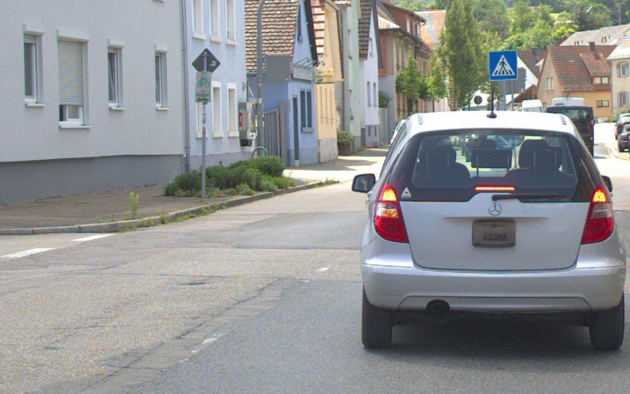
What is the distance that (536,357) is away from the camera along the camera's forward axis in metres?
12.2

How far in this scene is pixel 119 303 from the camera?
15462mm

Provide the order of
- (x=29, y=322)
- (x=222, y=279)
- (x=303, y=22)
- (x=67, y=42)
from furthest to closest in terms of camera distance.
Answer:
(x=303, y=22)
(x=67, y=42)
(x=222, y=279)
(x=29, y=322)

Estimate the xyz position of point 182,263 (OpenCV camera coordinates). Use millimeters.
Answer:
(-1433, 709, 19943)

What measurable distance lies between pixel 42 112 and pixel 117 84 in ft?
15.3

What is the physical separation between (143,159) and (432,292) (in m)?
28.4

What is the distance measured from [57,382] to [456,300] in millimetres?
2630

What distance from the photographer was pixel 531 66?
46700mm

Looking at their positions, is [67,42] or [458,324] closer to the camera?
[458,324]

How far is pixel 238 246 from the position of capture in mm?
22572

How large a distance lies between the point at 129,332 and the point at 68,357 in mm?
1452

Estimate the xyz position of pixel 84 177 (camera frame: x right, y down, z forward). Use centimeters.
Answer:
(-452, -38, 3610)

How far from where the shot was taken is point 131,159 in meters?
39.0

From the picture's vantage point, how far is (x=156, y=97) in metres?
40.5

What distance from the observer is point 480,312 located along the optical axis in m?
11.7

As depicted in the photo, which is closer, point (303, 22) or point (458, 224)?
point (458, 224)

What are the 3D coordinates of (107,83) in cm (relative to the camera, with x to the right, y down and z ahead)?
(-418, -228, 3711)

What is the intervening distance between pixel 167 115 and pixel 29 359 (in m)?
29.8

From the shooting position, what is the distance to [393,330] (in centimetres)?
1209

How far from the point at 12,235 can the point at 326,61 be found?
3843 centimetres

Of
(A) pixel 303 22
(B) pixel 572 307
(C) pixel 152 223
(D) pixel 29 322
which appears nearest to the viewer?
(B) pixel 572 307

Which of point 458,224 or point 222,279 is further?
point 222,279

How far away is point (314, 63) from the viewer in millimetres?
60715
